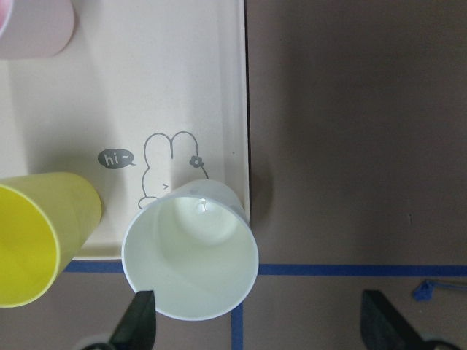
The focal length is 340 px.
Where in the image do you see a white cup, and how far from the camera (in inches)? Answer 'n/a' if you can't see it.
(190, 258), 10.0 inches

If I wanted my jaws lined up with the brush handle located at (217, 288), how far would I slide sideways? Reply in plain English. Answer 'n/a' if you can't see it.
n/a

